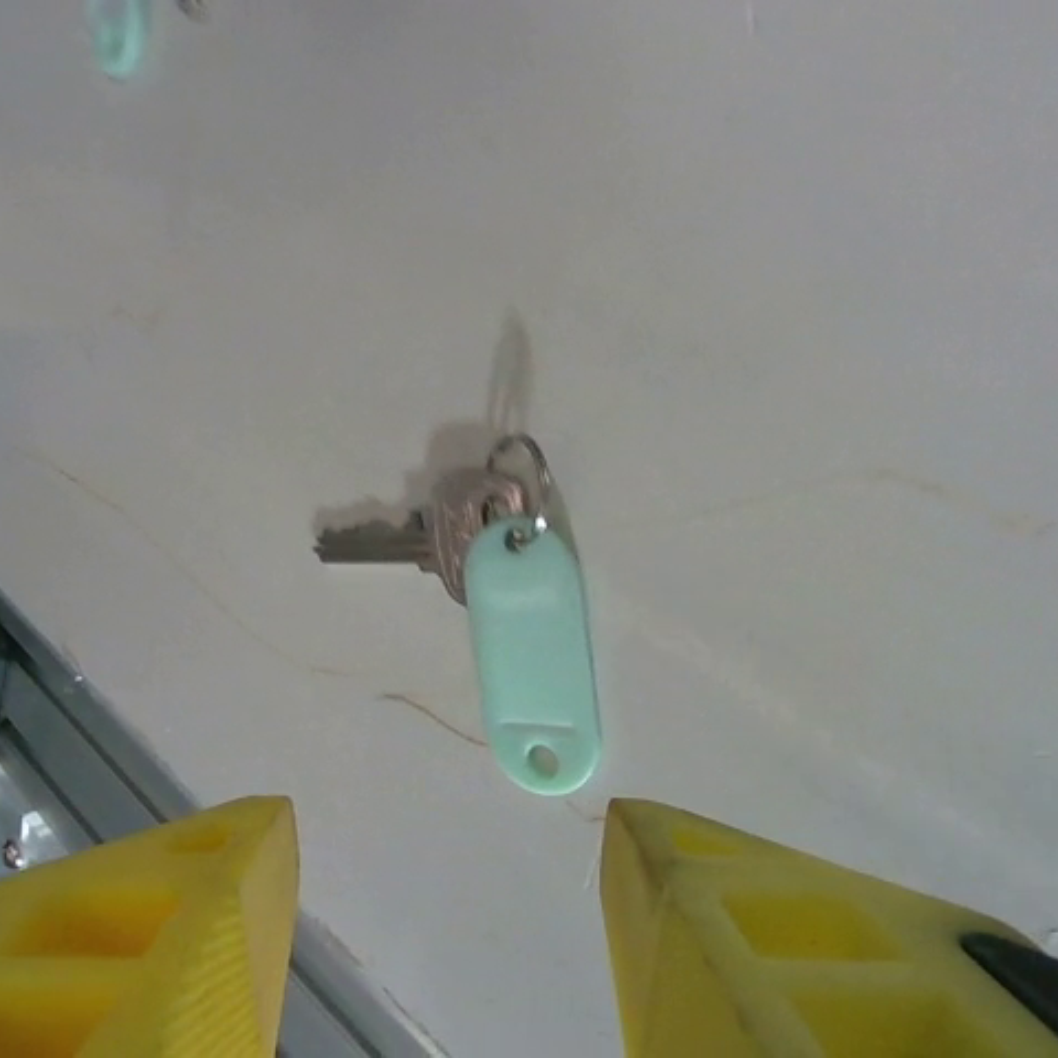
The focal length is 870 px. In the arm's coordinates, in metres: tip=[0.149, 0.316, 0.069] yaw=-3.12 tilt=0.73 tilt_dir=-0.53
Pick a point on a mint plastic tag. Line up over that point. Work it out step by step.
Mint plastic tag: at (527, 618)
Going straight down, the gripper lands at: (663, 707)
Offset right in the picture ~ -0.024 m
Offset up in the picture ~ 0.013 m
Picture right, in the arm's axes = (cos(yaw), sin(yaw)) = (cos(-3.12), sin(-3.12)) = (-1.000, -0.022)
Picture up, in the arm's axes = (-sin(yaw), cos(yaw)) = (0.022, -1.000)
Move = offset right * picture right + offset up * picture up = -0.024 * (-1.000, -0.022) + 0.013 * (0.022, -1.000) = (0.024, -0.012) m
Goal = tip + move = (0.149, 0.316) + (0.024, -0.012) = (0.173, 0.304) m
Length of the move = sqrt(0.024**2 + (-0.012)**2) = 0.027 m
Lined up already (within 0.02 m)? 0.027 >= 0.02, so no
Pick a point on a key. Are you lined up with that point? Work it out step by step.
Key: at (470, 497)
Going straight down, the gripper lands at: (663, 707)
Offset right in the picture ~ -0.036 m
Offset up in the picture ~ 0.032 m
Picture right, in the arm's axes = (cos(yaw), sin(yaw)) = (cos(-3.12), sin(-3.12)) = (-1.000, -0.022)
Picture up, in the arm's axes = (-sin(yaw), cos(yaw)) = (0.022, -1.000)
Move = offset right * picture right + offset up * picture up = -0.036 * (-1.000, -0.022) + 0.032 * (0.022, -1.000) = (0.037, -0.031) m
Goal = tip + move = (0.149, 0.316) + (0.037, -0.031) = (0.186, 0.285) m
Length of the move = sqrt(0.037**2 + (-0.031)**2) = 0.048 m
Lined up (within 0.02 m)? 0.048 >= 0.02, so no
